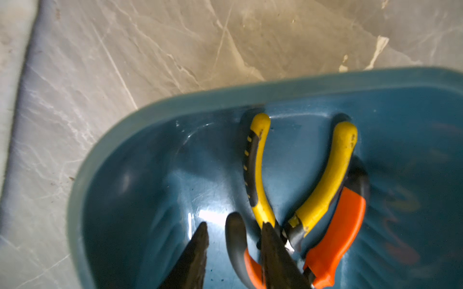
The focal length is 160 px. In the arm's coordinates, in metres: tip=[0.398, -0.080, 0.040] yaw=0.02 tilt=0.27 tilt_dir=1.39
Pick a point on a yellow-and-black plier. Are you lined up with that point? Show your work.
Yellow-and-black plier: pixel (336, 162)
Going straight down, the gripper lands at: (232, 231)
Error right in the picture ≈ 0.073 m
Error up in the picture ≈ 0.032 m
Picture right, in the arm's axes = (cos(yaw), sin(yaw)) = (cos(0.02), sin(0.02)) = (1.000, 0.020)
Picture up, in the arm's axes = (-sin(yaw), cos(yaw)) = (-0.020, 1.000)
Move = error right × picture right + error up × picture up = 0.073 × (1.000, 0.020) + 0.032 × (-0.020, 1.000) = (0.072, 0.033) m
Goal = tip + move = (0.398, -0.080) + (0.072, 0.033) = (0.470, -0.047) m
Distance to move = √(0.072² + 0.033²) = 0.079 m
Lined up (within 0.02 m)? 0.079 ≥ 0.02, so no
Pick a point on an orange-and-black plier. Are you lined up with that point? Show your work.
Orange-and-black plier: pixel (348, 220)
Going straight down, the gripper lands at: (232, 231)
Error right in the picture ≈ 0.085 m
Error up in the picture ≈ -0.009 m (as if seen from straight overhead; perspective puts the point's pixel above the landing spot)
Picture right, in the arm's axes = (cos(yaw), sin(yaw)) = (cos(0.02), sin(0.02)) = (1.000, 0.020)
Picture up, in the arm's axes = (-sin(yaw), cos(yaw)) = (-0.020, 1.000)
Move = error right × picture right + error up × picture up = 0.085 × (1.000, 0.020) + (-0.009) × (-0.020, 1.000) = (0.085, -0.007) m
Goal = tip + move = (0.398, -0.080) + (0.085, -0.007) = (0.483, -0.087) m
Distance to move = √(0.085² + (-0.007)²) = 0.085 m
Lined up (within 0.02 m)? 0.085 ≥ 0.02, so no
